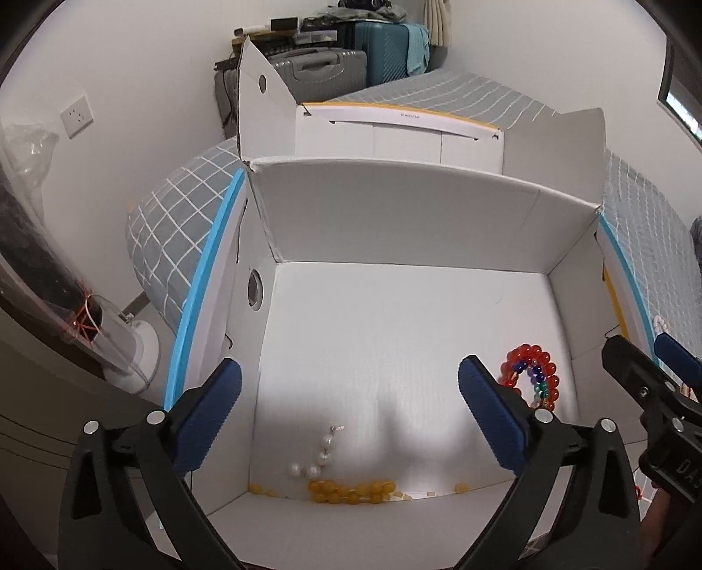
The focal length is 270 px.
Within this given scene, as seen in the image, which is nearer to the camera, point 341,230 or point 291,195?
point 291,195

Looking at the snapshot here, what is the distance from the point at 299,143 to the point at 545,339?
16.39 inches

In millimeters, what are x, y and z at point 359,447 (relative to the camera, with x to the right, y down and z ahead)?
(8, 124, 185)

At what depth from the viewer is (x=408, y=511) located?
0.459 feet

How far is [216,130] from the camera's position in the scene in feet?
2.297

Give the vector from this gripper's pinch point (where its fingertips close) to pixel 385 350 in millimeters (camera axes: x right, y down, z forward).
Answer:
(32, 18, 96)

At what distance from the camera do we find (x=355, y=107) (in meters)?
0.342

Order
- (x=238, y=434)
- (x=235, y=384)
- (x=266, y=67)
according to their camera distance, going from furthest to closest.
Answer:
(x=266, y=67)
(x=238, y=434)
(x=235, y=384)

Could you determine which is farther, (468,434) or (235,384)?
(468,434)

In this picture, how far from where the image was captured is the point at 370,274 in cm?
26.6

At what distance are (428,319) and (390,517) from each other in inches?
6.84

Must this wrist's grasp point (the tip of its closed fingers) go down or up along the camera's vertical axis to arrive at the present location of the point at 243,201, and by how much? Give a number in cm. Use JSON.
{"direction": "up", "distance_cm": 9.5}

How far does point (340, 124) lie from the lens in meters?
0.352

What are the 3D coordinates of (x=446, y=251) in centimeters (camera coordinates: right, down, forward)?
(9.6, -3.6, 25.2)

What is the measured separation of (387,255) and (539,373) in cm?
19.4

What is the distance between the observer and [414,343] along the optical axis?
230 mm

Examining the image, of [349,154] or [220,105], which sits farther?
[220,105]

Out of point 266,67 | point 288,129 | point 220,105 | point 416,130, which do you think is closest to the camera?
point 266,67

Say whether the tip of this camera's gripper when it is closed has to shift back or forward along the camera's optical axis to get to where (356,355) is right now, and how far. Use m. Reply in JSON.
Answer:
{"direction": "forward", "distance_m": 0.094}

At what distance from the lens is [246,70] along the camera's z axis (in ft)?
0.498

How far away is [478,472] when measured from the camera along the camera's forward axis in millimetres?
169

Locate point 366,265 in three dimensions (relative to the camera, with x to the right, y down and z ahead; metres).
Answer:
(0.018, -0.023, 0.271)

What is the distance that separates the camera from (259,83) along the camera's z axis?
0.593ft

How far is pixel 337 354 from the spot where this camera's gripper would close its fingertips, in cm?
9.7

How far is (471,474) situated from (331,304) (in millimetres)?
201

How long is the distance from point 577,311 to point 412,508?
254 millimetres

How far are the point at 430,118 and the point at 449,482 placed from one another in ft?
1.518
